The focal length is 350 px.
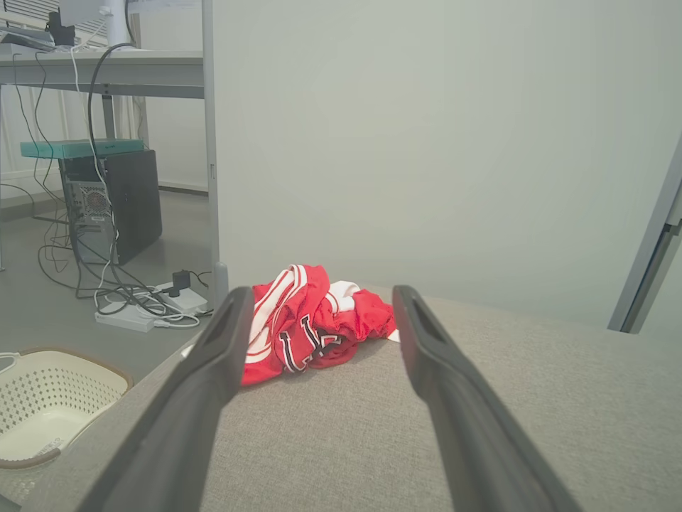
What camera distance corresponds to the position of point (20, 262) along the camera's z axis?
1468mm

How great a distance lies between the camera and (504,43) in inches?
25.96

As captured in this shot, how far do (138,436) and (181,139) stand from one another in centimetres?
346.2

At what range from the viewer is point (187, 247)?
1870mm

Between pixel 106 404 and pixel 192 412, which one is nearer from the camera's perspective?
pixel 192 412

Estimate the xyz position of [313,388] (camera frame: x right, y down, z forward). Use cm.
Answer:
(-2.6, 12.5, 32.2)

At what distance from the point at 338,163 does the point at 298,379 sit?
1.865ft

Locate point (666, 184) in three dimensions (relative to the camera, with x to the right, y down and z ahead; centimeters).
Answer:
(61.2, -13.5, 66.1)

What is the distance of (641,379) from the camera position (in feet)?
1.197

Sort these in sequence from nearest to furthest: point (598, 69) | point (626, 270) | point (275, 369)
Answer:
point (275, 369) → point (598, 69) → point (626, 270)

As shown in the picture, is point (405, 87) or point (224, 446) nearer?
point (224, 446)

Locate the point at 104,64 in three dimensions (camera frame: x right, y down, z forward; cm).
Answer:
(-62.3, -50.6, 90.0)

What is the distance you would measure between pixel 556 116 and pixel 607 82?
0.315ft

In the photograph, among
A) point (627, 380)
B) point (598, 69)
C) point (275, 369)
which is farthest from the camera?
point (598, 69)

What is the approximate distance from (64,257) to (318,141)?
4.760 feet

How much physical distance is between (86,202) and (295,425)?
1501 millimetres

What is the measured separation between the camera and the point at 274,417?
11.36 inches

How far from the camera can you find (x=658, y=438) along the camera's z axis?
0.929 feet

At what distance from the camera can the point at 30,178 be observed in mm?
2106

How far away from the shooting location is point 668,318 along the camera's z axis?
73.2 cm

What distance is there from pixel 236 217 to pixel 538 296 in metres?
0.743

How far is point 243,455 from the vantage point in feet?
0.836

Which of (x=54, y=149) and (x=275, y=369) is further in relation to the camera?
(x=54, y=149)
